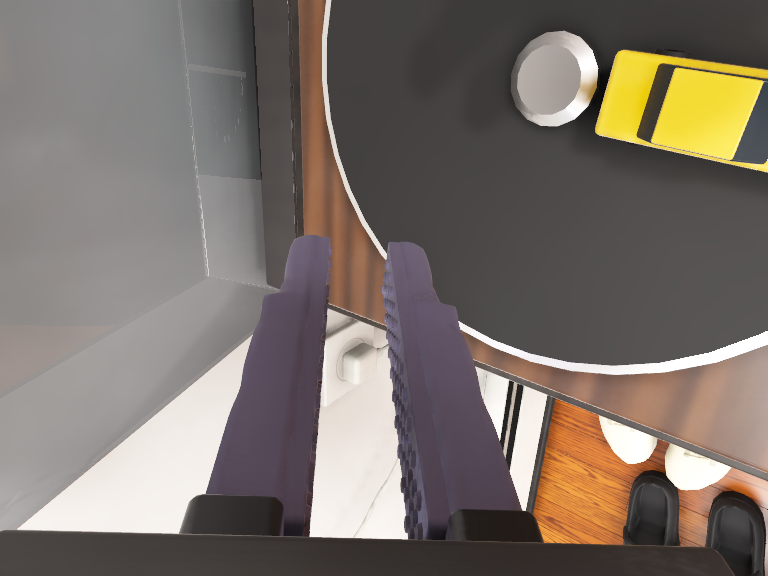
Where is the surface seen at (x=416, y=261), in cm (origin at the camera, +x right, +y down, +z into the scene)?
(0.9, -0.7, 15.2)

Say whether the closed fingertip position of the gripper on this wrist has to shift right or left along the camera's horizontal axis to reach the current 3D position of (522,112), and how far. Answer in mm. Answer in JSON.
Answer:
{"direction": "right", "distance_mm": 61}

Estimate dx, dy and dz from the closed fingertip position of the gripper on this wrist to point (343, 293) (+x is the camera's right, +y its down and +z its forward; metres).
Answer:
(-0.016, 0.011, 0.162)

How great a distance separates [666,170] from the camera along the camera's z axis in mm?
192

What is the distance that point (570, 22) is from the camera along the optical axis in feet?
0.642

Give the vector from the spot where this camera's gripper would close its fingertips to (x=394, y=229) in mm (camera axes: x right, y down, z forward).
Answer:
(13, -22, 104)

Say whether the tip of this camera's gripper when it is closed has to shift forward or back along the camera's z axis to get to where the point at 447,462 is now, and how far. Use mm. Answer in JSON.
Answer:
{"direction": "back", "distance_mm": 82}

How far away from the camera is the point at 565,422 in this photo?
1188 millimetres

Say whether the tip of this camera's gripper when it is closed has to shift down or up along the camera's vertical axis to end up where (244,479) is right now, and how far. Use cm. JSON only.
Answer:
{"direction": "down", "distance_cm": 3.5}

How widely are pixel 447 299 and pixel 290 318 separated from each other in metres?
0.155

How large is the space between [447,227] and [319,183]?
0.312ft

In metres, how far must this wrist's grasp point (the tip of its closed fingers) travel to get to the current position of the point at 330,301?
0.174

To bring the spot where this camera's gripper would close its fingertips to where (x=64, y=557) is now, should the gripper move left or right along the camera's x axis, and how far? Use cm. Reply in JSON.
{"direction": "left", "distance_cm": 2.4}

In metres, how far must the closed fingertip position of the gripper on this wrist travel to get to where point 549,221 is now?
0.095

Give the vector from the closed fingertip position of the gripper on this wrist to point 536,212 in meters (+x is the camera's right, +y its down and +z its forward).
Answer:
(0.070, -0.023, 0.057)

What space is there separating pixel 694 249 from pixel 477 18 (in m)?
0.119

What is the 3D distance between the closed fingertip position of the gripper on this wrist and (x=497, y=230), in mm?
92

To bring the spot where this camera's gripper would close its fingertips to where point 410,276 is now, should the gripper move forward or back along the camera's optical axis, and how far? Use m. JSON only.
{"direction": "back", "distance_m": 0.024}

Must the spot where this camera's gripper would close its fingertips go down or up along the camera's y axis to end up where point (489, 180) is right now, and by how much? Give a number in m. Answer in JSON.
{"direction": "up", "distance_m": 0.038}

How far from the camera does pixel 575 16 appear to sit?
194mm
